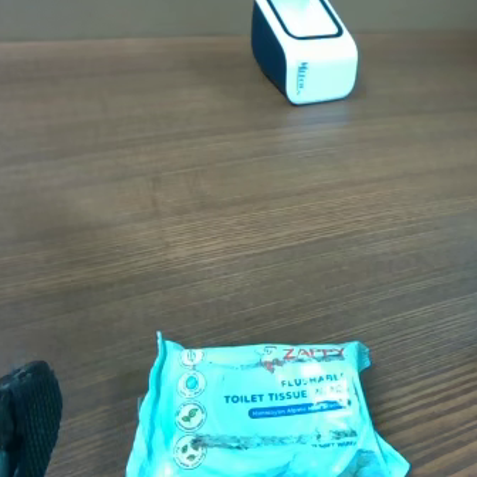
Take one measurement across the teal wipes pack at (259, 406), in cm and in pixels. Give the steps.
Actual span ≈ 10.9 cm
Endpoints: (141, 406), (366, 406)
Span in pixels = 366 - 141 = 225 px
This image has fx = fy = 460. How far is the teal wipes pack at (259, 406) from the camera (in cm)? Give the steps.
Distance = focal length * actual span / span in pixels = 460 * 10.9 / 225 = 22.3 cm
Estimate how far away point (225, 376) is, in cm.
22.7
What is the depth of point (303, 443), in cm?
21.4
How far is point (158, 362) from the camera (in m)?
0.233
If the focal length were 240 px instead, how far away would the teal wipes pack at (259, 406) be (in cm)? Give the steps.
Distance = focal length * actual span / span in pixels = 240 * 10.9 / 225 = 11.6 cm
